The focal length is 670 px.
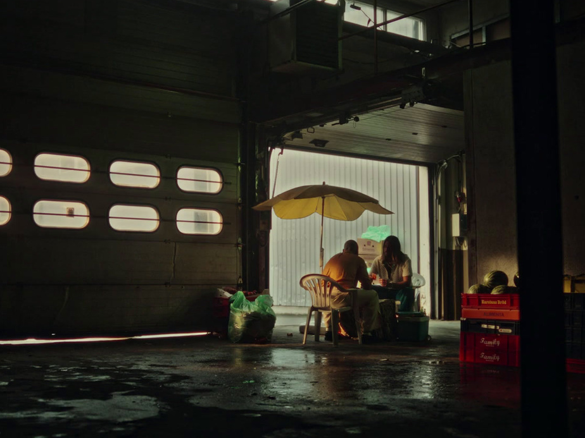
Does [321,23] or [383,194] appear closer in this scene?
[321,23]

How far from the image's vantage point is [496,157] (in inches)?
350

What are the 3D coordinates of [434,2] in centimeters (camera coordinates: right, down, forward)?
(305, -468, 1471)

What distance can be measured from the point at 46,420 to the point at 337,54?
27.2ft

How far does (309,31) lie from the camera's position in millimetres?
10997

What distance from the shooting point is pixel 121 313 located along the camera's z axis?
10359mm

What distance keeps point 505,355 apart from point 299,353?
8.45ft

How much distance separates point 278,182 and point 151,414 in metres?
10.8

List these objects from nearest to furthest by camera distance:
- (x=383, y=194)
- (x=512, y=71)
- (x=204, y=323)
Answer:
1. (x=512, y=71)
2. (x=204, y=323)
3. (x=383, y=194)

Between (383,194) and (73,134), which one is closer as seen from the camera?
(73,134)

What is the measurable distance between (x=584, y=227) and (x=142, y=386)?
5.37 meters

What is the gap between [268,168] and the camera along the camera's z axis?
495 inches

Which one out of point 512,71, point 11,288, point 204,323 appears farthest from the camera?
point 204,323

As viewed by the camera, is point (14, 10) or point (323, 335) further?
point (323, 335)

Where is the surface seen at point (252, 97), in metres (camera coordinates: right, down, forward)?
(-0.72, -2.20, 12.04)

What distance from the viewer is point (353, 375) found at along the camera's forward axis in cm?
681

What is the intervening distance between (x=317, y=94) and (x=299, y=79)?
46.2 inches

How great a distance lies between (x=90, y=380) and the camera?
616 cm

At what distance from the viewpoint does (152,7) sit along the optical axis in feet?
35.8

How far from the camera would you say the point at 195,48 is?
11425mm

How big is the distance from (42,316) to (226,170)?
4.00m

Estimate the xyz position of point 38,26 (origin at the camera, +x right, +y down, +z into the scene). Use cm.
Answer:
(-382, -290, 997)

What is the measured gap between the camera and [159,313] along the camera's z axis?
10.7 m
